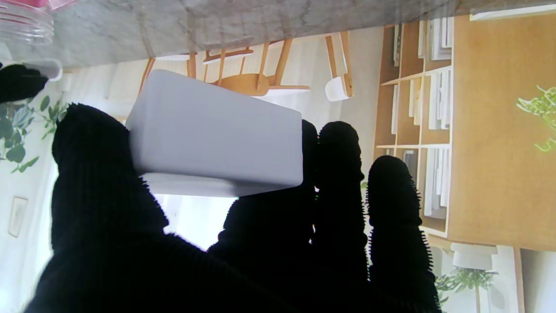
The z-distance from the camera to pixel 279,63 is 0.56 meters.
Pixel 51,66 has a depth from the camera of 0.83 meters.
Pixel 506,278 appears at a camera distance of 0.37 meters.
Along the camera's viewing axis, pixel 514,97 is 0.38 meters out.
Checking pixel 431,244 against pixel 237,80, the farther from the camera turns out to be pixel 237,80.
